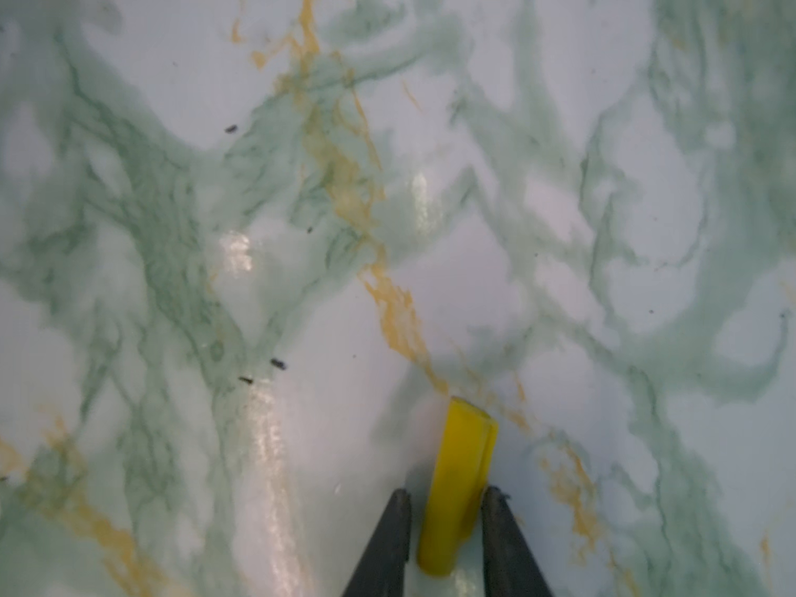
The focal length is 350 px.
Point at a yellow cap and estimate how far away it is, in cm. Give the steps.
Pixel: (463, 456)
Opposite edges: (436, 575), (476, 408)
Size in the image = sqrt((476 - 436)**2 + (575 - 408)**2) = 172 px
Real size ~ 4.4 cm
Depth = focal length * real size / size in the image = 350 * 4.4 / 172 = 9.0 cm
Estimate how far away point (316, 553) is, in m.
0.098
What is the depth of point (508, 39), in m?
0.096
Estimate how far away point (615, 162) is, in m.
0.098
